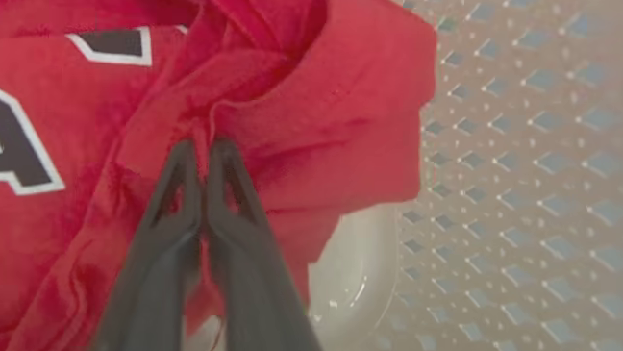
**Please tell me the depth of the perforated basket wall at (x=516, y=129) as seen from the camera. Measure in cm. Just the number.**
17.4

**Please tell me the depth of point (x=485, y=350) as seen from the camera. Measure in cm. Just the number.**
18.9

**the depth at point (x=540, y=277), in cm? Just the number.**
17.8

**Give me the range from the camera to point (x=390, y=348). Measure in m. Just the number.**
0.218

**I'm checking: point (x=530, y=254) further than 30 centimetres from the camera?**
no

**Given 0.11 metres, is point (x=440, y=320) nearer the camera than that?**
no

